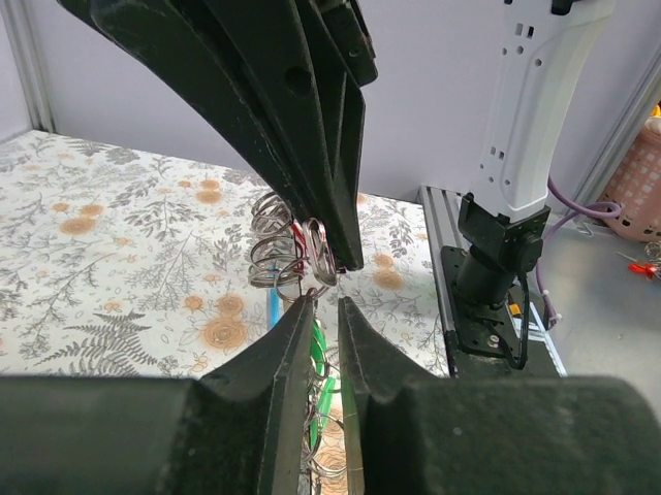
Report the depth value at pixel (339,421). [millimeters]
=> 344 mm
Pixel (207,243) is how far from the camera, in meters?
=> 0.53 m
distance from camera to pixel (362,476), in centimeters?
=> 7 cm
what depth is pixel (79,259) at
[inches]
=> 18 in
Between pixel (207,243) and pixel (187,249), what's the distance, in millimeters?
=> 26 mm
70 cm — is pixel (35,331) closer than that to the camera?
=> Yes
